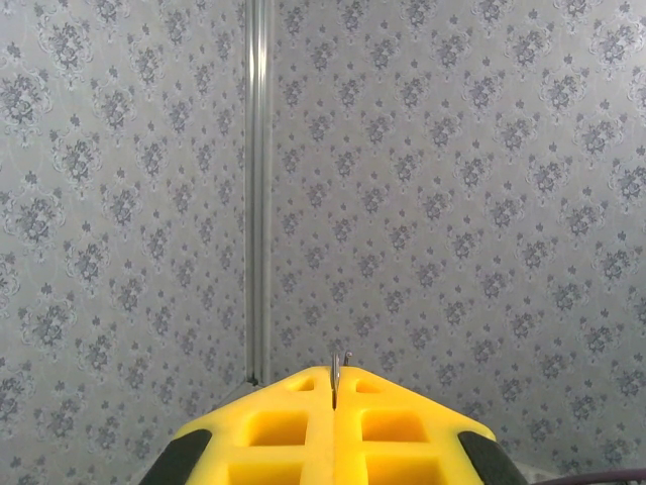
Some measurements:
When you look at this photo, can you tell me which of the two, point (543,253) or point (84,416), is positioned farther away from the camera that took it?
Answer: point (543,253)
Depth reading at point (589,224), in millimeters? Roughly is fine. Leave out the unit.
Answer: 626
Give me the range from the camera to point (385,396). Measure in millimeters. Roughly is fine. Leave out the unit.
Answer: 75
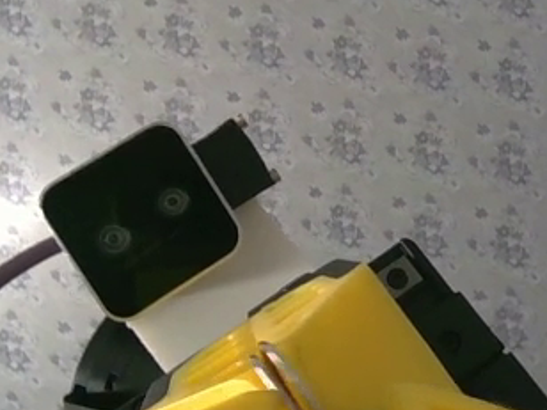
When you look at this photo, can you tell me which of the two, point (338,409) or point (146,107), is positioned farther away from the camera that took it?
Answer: point (146,107)
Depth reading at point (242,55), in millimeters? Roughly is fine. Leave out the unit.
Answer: 712
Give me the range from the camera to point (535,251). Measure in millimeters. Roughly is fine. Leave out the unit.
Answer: 711
